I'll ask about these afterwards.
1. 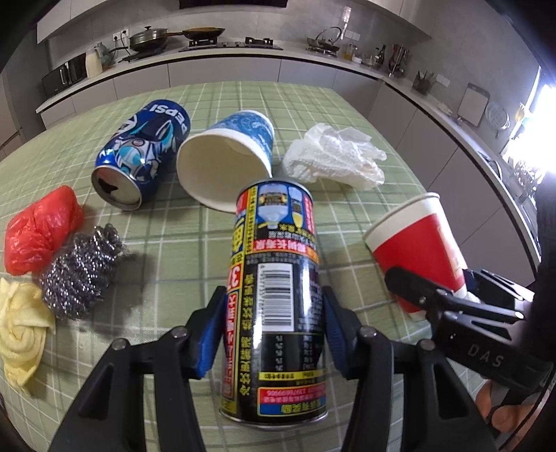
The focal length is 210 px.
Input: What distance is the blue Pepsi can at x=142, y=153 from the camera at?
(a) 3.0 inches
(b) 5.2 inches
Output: b
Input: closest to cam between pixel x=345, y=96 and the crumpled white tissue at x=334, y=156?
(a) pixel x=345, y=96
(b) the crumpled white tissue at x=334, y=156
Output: b
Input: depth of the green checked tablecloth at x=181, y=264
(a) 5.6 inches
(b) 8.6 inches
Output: a
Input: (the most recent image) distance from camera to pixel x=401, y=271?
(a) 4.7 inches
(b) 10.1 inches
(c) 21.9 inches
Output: a
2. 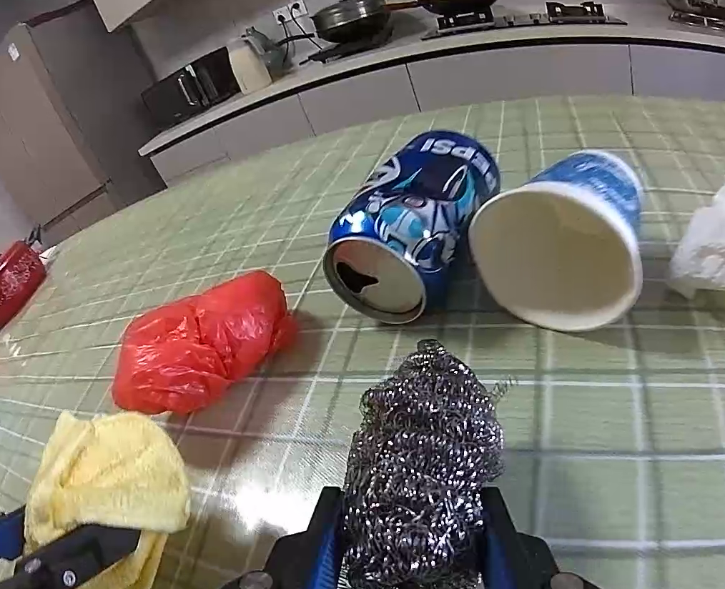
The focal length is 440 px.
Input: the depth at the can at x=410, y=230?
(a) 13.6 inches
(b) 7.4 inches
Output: b
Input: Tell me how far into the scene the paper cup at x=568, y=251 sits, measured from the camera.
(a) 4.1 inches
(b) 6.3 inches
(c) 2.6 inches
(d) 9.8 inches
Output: b
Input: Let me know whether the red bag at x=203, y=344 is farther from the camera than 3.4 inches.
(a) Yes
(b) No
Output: a
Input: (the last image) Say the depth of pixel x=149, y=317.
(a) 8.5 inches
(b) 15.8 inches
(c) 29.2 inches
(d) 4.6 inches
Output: a
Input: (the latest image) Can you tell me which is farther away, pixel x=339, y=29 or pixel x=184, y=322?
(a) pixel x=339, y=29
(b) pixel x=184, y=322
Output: a
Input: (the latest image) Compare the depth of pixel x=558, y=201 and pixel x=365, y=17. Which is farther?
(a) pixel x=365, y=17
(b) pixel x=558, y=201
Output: a
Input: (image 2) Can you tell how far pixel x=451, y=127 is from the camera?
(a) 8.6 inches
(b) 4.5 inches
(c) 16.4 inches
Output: c
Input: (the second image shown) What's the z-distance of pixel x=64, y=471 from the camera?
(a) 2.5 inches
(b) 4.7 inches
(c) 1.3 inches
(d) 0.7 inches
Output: b
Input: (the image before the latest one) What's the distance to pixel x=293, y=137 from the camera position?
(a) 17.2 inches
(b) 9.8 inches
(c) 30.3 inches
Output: b
